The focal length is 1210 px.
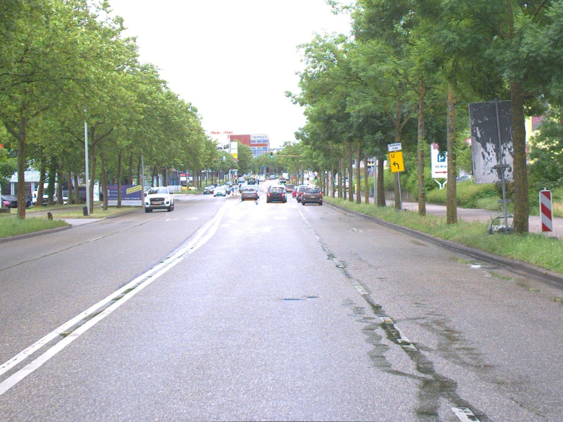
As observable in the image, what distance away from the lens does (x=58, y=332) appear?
41.8 ft

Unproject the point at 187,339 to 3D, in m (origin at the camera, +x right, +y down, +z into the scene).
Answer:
(-0.92, 1.26, 11.89)

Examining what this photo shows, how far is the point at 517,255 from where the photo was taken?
24.5 meters

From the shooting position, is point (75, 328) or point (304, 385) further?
point (75, 328)

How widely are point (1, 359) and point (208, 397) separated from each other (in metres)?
2.82

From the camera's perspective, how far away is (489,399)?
8.85 metres

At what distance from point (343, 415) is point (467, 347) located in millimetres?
3977

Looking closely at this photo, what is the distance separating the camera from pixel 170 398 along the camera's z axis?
345 inches

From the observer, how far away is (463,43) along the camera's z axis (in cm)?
2465

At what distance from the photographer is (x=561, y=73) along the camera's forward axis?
23983 millimetres

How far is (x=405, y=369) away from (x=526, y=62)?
1519 centimetres

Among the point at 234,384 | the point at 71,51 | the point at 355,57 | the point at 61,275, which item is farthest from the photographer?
the point at 355,57

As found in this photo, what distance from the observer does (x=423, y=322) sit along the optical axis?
13.6m

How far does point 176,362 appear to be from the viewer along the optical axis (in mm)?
10637

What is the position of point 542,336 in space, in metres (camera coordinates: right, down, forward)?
(2.69, 1.29, 12.43)

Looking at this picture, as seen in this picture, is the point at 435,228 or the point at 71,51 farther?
the point at 71,51

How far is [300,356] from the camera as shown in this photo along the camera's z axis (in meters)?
10.9

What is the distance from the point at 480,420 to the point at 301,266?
1521cm

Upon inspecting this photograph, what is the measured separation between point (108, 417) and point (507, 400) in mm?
2916

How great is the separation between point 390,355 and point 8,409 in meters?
3.89

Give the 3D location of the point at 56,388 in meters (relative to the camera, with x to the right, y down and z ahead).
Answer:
(-1.70, 1.33, 9.12)

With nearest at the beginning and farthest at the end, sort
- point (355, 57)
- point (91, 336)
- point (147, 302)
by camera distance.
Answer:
point (91, 336) < point (147, 302) < point (355, 57)

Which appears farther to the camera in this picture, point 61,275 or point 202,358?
point 61,275
